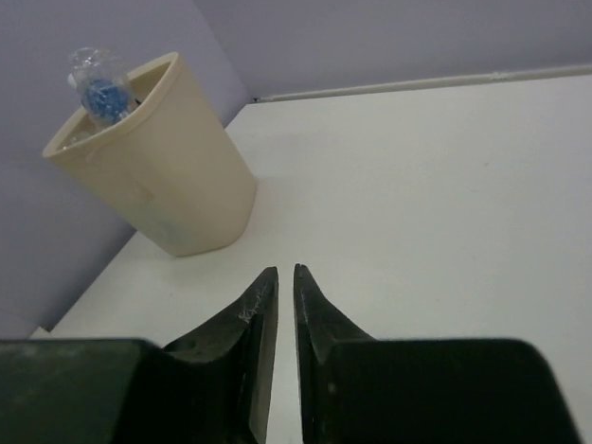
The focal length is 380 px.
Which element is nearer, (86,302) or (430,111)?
(430,111)

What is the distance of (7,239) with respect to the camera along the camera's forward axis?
0.679 metres

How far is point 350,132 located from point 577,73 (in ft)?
1.169

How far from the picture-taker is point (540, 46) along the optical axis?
1.885ft

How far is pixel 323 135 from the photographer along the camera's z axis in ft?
2.412

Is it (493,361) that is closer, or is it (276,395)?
(493,361)

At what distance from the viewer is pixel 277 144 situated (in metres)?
0.790

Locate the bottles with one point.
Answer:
(97,82)

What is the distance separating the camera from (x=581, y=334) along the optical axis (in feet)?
1.073

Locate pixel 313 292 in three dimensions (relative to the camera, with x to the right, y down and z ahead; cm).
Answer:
(0.5, 2.1, 11.4)

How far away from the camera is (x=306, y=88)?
926mm

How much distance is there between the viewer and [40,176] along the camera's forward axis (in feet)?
2.302

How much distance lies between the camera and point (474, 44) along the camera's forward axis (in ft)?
2.055

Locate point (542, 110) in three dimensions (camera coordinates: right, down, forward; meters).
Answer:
(0.352, -0.160, 0.528)

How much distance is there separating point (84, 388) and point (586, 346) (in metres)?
0.407

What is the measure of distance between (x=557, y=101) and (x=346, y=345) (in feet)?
2.106

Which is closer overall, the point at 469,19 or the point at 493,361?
the point at 493,361

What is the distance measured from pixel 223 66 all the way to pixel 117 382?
103.6cm
